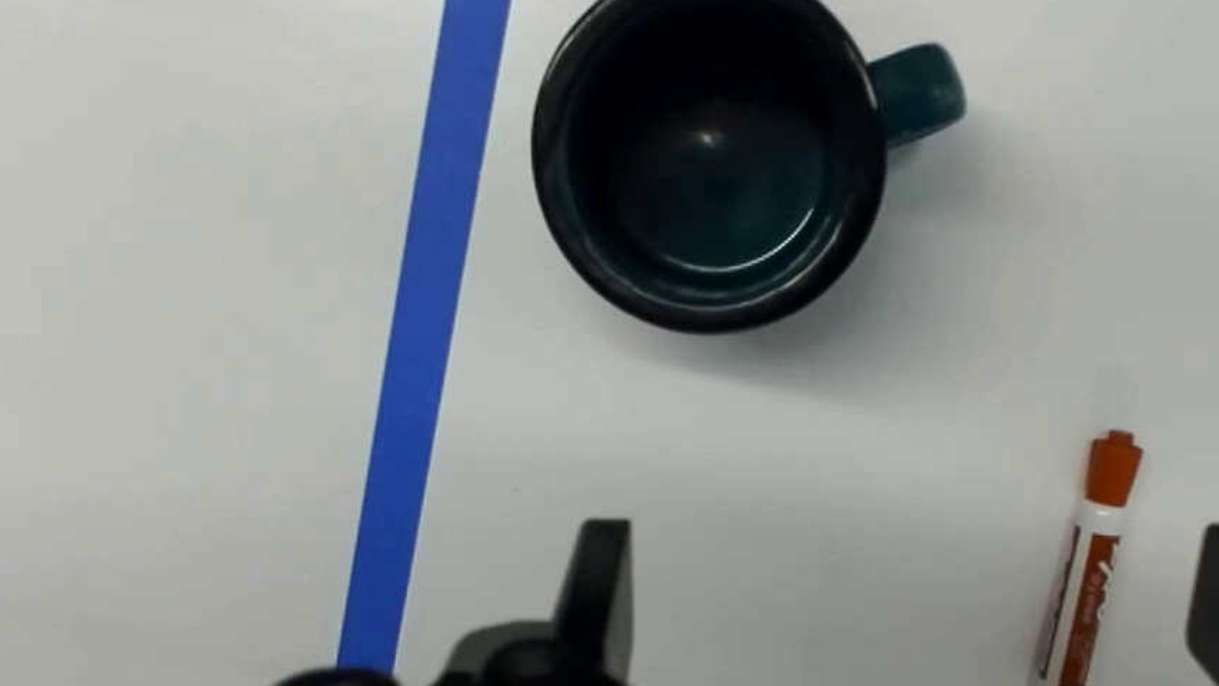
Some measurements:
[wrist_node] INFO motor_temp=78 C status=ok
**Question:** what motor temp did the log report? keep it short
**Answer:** 78 C

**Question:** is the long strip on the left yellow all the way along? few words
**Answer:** No, it's blue.

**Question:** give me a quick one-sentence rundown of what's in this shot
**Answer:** A dark teal mug and a marker with an orange-red cap sit on a white surface with a strip of blue tape, and dark gripper parts show at the edges.

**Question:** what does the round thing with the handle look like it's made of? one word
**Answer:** Ceramic

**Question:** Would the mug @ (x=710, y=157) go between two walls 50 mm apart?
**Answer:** No.

